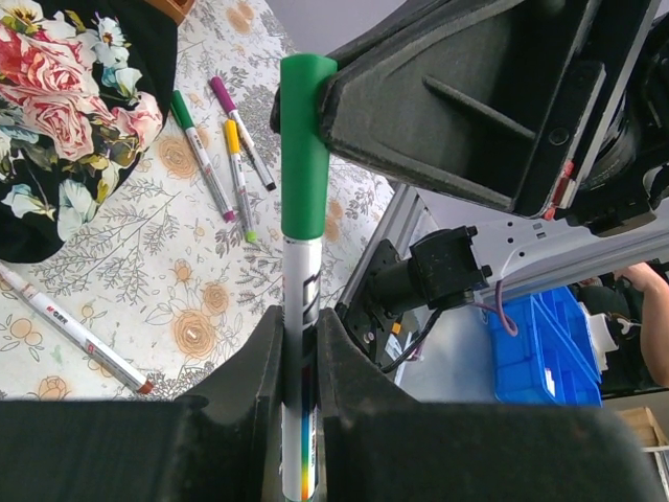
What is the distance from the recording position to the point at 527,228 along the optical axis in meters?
0.49

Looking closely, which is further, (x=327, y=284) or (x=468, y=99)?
(x=327, y=284)

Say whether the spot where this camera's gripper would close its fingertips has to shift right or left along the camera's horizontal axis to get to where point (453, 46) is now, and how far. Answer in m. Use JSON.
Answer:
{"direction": "right", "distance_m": 0.043}

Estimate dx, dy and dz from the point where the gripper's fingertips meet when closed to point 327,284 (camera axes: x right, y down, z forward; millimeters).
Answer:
(2, 20, 389)

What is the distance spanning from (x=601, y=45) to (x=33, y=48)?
1.173ft

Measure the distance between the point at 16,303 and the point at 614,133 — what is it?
0.34 m

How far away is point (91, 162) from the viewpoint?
1.036 ft

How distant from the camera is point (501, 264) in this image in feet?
1.61

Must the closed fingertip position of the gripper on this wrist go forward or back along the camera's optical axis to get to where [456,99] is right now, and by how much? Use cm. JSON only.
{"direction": "back", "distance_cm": 2.3}

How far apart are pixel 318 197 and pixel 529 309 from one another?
81.8 centimetres

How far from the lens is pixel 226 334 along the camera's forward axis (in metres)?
0.39

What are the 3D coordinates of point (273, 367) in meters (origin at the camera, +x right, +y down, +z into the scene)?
(-0.013, 0.024, 0.092)

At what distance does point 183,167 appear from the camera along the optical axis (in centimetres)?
42.7

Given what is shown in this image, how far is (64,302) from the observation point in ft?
0.96

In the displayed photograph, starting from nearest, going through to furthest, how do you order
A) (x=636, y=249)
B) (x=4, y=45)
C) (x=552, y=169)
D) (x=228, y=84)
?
(x=552, y=169) < (x=4, y=45) < (x=228, y=84) < (x=636, y=249)

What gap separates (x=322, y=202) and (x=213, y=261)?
0.33 m

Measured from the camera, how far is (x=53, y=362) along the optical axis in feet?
0.91

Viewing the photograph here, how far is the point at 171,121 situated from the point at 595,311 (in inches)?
53.97

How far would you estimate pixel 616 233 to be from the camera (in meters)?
0.28

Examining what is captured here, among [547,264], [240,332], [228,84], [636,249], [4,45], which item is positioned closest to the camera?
[4,45]

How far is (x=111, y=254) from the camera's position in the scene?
0.33 metres

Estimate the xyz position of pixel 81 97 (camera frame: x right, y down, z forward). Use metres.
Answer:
(-0.197, -0.119, 0.336)

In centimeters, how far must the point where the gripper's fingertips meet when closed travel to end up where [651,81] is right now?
18.2

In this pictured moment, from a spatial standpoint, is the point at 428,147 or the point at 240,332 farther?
the point at 240,332

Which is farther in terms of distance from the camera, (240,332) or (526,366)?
(526,366)

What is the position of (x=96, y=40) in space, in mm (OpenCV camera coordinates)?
(-195, -173, 356)

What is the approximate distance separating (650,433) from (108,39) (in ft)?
15.70
